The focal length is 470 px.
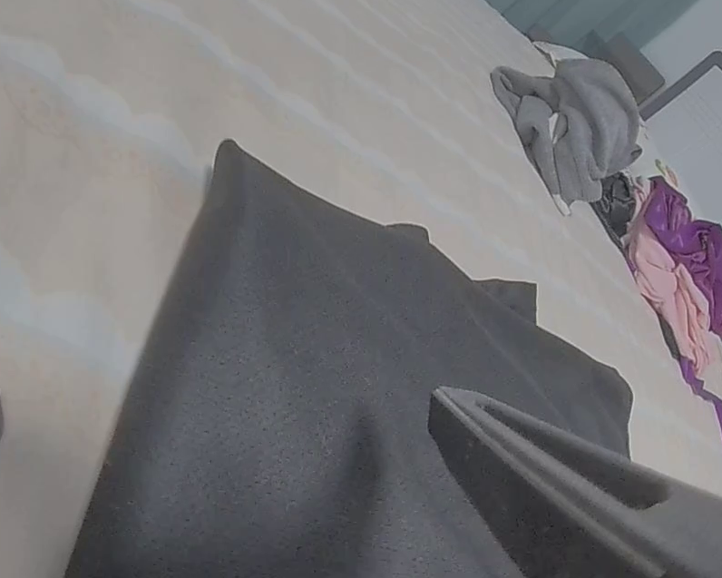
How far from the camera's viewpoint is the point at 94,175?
12.4 cm

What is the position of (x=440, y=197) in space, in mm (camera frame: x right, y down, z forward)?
(49, -53, 288)

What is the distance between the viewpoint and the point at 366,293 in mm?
173

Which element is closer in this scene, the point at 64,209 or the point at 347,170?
the point at 64,209

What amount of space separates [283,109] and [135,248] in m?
0.12

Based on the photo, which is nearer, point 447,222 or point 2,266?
point 2,266

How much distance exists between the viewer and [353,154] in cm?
23.7

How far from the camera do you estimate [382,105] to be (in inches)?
11.48

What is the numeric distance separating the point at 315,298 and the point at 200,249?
0.04 meters

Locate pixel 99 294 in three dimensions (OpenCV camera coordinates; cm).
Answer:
(-6.8, 0.4, 11.3)

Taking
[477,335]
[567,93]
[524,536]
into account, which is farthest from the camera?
[567,93]

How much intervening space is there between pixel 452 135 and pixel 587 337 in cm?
18.7

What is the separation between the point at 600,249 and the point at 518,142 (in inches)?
6.49

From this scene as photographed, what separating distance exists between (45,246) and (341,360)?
0.310ft

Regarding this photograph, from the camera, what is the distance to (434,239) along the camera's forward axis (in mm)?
258

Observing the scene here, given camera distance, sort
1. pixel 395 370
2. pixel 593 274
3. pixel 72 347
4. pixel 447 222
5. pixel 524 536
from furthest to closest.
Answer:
1. pixel 593 274
2. pixel 447 222
3. pixel 395 370
4. pixel 72 347
5. pixel 524 536

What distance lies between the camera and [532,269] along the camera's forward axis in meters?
0.35

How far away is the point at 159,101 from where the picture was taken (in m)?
0.15

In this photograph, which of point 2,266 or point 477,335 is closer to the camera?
point 2,266

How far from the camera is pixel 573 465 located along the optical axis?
78 millimetres

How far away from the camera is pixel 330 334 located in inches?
6.03

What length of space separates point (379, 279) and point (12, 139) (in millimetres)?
136

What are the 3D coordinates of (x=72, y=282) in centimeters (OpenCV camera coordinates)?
(-7.4, 0.1, 10.8)
